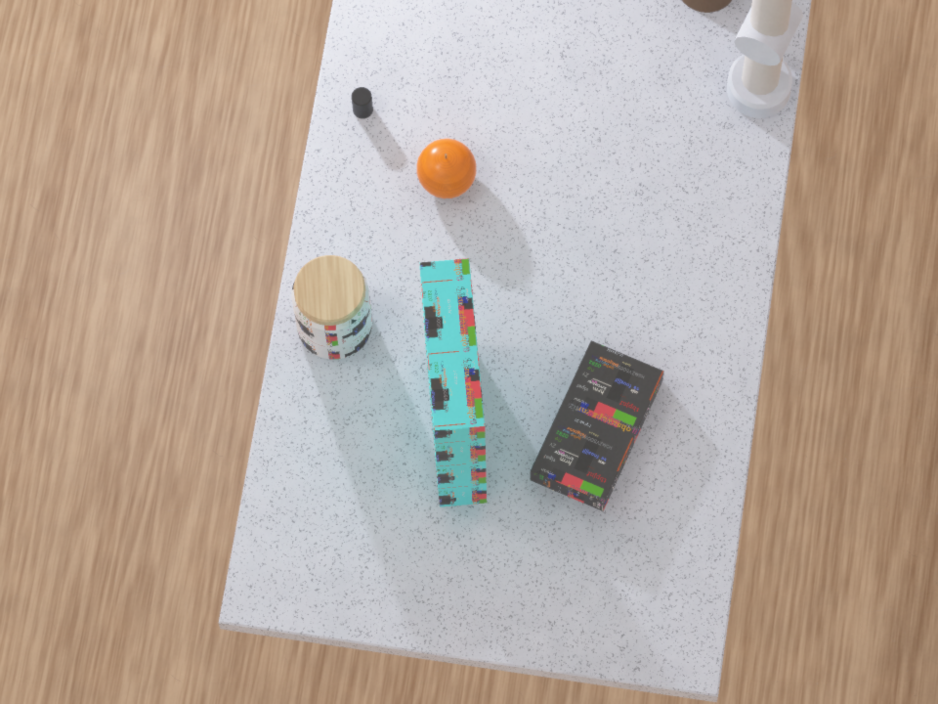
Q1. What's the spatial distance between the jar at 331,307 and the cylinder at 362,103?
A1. The distance from the jar at 331,307 to the cylinder at 362,103 is 0.29 metres.

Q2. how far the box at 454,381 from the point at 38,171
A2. The point at 38,171 lies at a distance from the box at 454,381 of about 1.53 metres.

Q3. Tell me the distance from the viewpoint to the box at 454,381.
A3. The box at 454,381 is at a depth of 3.64 metres.

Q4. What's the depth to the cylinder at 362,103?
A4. Seen from the camera, the cylinder at 362,103 lies at a depth of 4.00 metres.

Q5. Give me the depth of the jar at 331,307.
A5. The image puts the jar at 331,307 at a depth of 3.83 metres.

